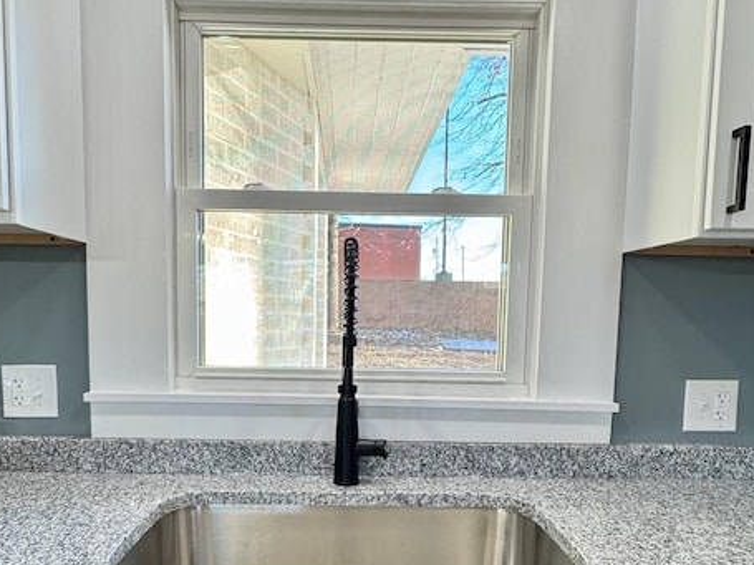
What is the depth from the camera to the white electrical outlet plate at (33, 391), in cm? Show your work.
Opposite edges: (1, 392), (58, 392)
Physical size parallel to the image plane ~ 13.1 cm
Apparent size = 58 - 1 = 57 px
Focal length ~ 590 px
Distance = focal length * physical size / apparent size = 590 * 13.1 / 57 = 135.6 cm
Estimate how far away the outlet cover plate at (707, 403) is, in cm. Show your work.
Opposite edges: (683, 406), (738, 406)
Physical size parallel to the image plane ~ 12.7 cm
Apparent size = 738 - 683 = 55 px
Distance = focal length * physical size / apparent size = 590 * 12.7 / 55 = 136.2 cm
